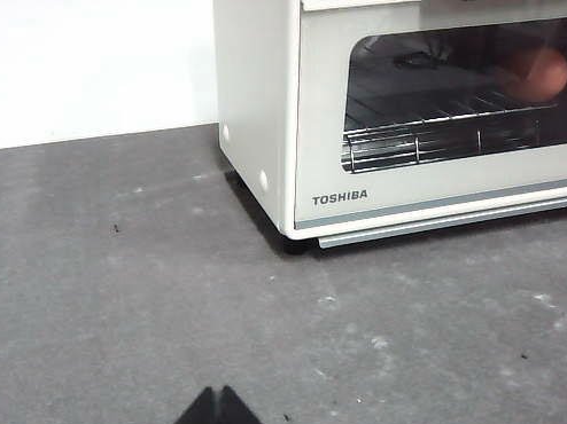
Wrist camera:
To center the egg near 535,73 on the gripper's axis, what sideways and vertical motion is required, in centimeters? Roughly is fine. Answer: You'd move 22cm to the right and 8cm up.
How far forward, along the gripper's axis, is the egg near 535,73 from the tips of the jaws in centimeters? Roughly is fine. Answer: 28cm more.
